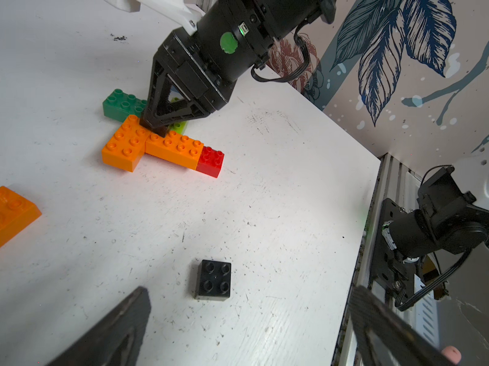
Where is the black square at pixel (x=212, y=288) located with respect to the camera? Answer as x, y, z in centimeters, with axes x right, y up, z backward. (-3.5, -10.0, -19.8)
